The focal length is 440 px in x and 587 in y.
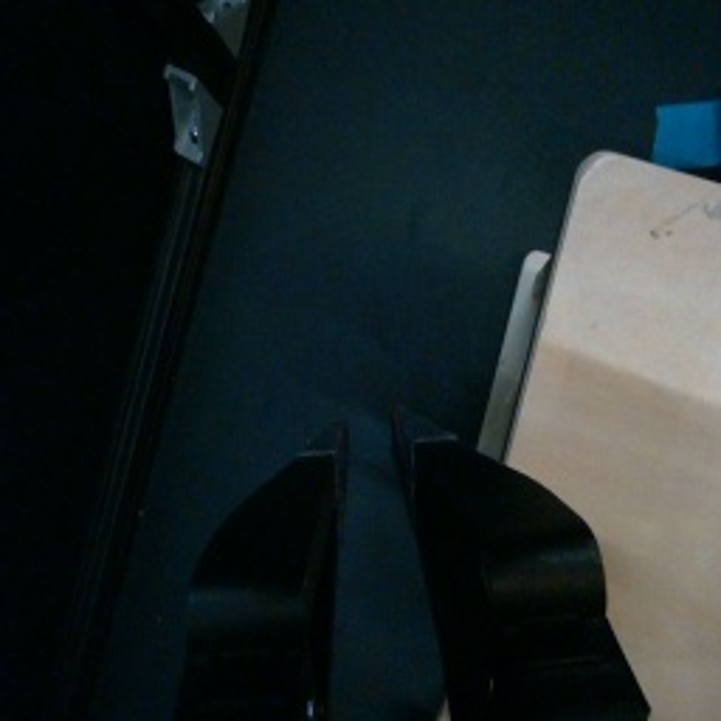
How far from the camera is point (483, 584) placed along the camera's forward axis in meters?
0.07

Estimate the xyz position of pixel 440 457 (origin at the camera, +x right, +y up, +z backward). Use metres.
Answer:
(0.019, -0.017, -0.107)

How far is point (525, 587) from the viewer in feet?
0.23

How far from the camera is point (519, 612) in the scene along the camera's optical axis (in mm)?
71

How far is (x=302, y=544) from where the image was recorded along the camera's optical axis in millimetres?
78

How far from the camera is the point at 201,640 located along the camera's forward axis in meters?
0.07

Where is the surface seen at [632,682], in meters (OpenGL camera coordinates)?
(0.040, -0.036, -0.065)

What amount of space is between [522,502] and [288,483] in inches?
1.97

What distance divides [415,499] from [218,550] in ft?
0.18

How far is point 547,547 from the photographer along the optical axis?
73 millimetres

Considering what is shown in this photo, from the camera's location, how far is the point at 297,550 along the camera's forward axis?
7.6cm

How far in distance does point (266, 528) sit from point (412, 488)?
0.156 ft

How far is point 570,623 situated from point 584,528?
1.2 centimetres

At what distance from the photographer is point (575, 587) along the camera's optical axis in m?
0.07

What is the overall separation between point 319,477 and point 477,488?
0.117 feet

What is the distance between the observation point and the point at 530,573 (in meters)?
0.07

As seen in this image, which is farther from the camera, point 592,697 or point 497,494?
point 497,494

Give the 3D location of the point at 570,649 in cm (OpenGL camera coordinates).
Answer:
(3.3, -3.4, -6.8)

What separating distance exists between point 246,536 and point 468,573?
4.1 cm
